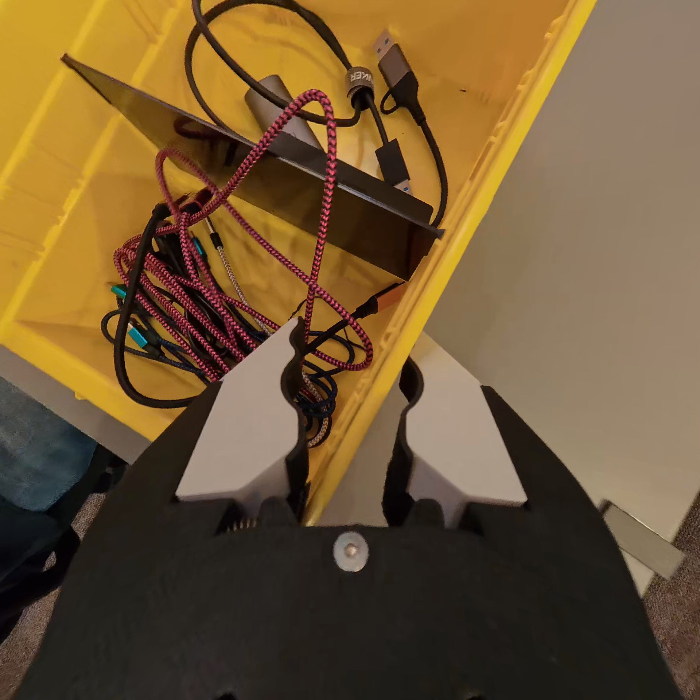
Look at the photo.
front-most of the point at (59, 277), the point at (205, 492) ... the point at (205, 492)
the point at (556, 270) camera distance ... 7.2 inches
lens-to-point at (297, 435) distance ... 2.9 inches
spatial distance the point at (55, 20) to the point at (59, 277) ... 4.7 inches
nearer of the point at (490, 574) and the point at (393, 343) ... the point at (490, 574)
